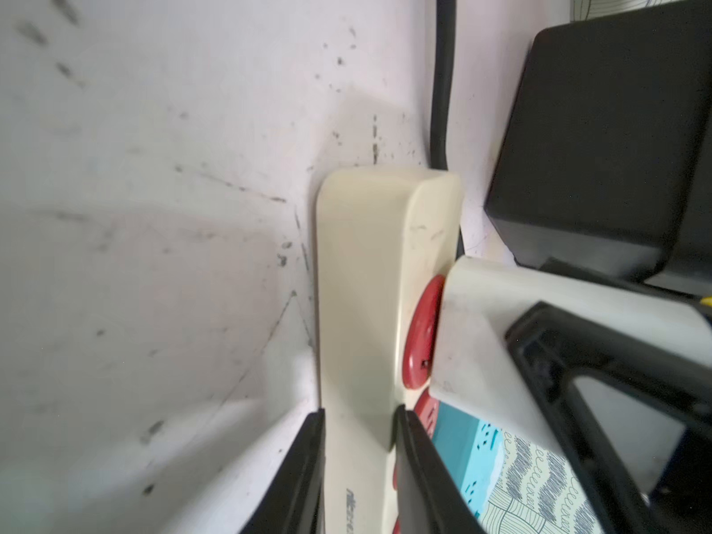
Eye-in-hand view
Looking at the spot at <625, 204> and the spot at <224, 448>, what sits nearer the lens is the spot at <224, 448>.
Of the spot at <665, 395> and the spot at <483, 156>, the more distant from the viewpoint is the spot at <483, 156>.
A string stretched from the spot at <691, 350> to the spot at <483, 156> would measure 161 mm.
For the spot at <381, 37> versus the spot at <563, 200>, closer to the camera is the spot at <381, 37>.
